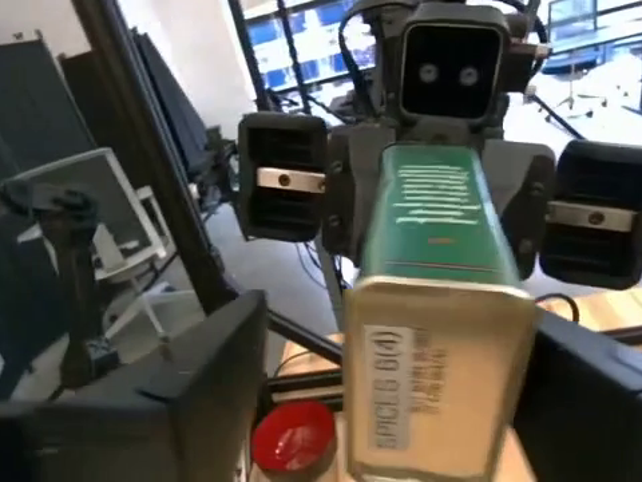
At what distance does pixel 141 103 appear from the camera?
18.80 inches

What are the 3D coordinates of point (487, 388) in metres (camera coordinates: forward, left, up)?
(0.077, -0.030, -0.027)

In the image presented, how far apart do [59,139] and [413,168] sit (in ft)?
10.785

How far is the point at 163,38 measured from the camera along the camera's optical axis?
387.1 cm

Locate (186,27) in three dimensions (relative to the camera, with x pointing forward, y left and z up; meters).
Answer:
(3.798, 1.160, 1.850)

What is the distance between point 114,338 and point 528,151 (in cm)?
293.4

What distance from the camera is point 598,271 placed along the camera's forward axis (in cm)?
18.4

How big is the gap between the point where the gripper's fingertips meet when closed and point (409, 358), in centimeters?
3.2

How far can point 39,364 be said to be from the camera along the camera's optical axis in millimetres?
2665

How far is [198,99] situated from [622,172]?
13.926ft

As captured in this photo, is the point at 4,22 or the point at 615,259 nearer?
the point at 615,259

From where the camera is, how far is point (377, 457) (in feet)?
0.286

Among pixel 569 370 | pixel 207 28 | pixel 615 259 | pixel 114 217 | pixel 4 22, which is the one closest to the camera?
pixel 569 370

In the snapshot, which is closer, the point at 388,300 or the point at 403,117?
the point at 388,300

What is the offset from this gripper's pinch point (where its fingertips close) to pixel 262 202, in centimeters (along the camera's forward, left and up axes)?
(11.1, 4.4, 3.7)

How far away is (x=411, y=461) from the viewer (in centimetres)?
8.8

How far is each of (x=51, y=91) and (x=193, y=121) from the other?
4.638 feet

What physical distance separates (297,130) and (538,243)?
11.6 centimetres

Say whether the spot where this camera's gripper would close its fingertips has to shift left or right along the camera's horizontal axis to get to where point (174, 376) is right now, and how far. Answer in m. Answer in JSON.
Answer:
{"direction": "left", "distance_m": 0.037}

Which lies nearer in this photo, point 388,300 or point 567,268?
point 388,300

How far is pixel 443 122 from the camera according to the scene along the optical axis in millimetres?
200

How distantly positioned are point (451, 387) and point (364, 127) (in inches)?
5.04

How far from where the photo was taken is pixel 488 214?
3.67 inches

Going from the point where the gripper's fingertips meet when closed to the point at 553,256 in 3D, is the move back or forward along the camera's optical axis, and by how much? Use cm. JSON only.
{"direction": "forward", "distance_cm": 8.2}

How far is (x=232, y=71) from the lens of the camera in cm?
387.8

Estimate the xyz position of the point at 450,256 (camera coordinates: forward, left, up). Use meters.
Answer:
(0.080, -0.024, -0.003)

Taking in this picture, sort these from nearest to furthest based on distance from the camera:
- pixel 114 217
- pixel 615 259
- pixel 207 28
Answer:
1. pixel 615 259
2. pixel 114 217
3. pixel 207 28
